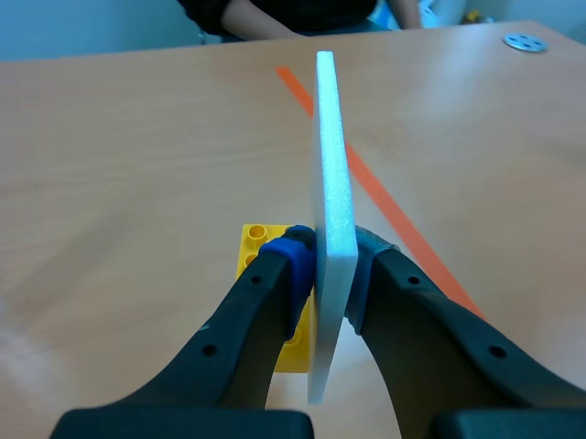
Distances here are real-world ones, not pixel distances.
pixel (242, 296)–pixel (412, 294) distance	3.8 centimetres
the card at (330, 202)–pixel (227, 57) distance	49.9 centimetres
pixel (342, 81)–pixel (558, 106) distance	30.6 centimetres
pixel (28, 350)–pixel (244, 217) distance	17.3 centimetres
the card at (330, 202) depth value	8.2 centimetres
